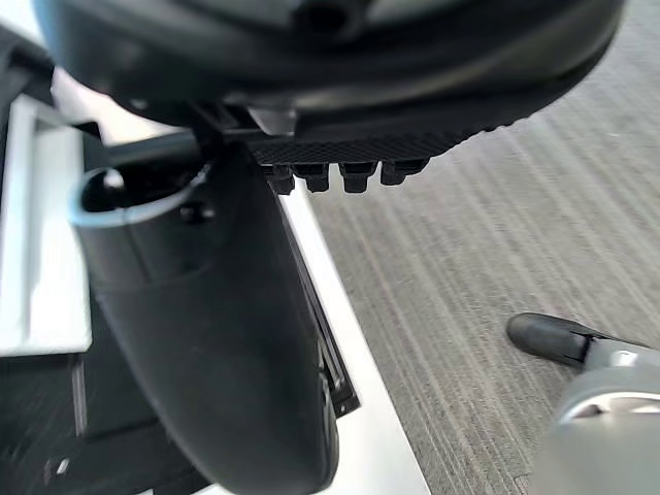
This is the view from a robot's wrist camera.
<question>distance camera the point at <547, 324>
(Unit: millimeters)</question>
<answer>520</answer>
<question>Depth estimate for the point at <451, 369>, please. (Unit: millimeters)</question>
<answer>603</answer>
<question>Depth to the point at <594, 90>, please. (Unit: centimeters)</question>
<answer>57</answer>
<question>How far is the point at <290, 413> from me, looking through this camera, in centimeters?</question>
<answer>7</answer>
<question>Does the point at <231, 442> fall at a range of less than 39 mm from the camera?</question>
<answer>No</answer>
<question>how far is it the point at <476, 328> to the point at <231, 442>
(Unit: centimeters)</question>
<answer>61</answer>
